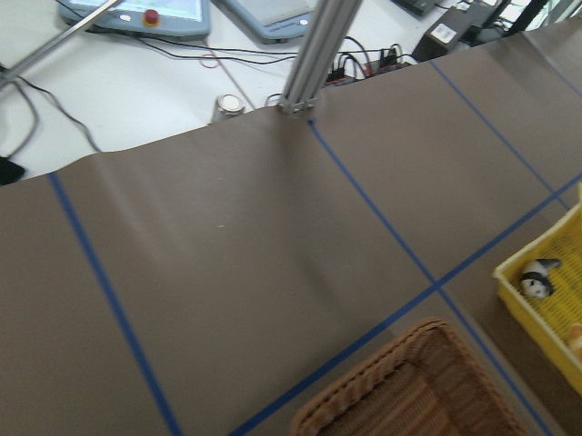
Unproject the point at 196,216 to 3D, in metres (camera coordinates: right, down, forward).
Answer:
(-0.129, -0.004, 0.576)

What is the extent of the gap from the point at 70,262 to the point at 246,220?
0.743 feet

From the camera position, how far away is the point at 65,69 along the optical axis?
2.527ft

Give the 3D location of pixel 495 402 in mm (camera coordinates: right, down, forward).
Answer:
(238, 214, 491)

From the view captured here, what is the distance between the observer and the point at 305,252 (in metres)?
0.598

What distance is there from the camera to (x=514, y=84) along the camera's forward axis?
3.333 ft

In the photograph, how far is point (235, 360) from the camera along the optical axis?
494 mm

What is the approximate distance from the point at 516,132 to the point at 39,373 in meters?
0.957

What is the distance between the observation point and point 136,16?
0.851 m

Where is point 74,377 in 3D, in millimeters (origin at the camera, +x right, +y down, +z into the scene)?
(-225, 164, 436)

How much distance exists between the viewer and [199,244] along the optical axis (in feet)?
1.823

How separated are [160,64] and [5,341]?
0.602 metres

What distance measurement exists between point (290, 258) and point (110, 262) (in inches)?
9.06

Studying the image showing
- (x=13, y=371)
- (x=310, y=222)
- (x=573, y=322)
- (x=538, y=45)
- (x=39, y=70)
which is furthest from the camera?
(x=538, y=45)

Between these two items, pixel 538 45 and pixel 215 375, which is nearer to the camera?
pixel 215 375

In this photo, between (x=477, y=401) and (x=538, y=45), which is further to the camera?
(x=538, y=45)

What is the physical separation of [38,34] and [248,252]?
61.2cm

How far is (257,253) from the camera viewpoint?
0.575 metres

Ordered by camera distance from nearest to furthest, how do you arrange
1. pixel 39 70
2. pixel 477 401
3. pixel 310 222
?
pixel 477 401, pixel 310 222, pixel 39 70

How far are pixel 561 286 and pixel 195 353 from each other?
1.984 feet

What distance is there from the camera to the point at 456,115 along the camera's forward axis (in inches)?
34.69

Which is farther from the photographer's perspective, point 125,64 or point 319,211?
point 125,64

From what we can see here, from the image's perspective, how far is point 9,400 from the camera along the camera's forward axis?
410 millimetres
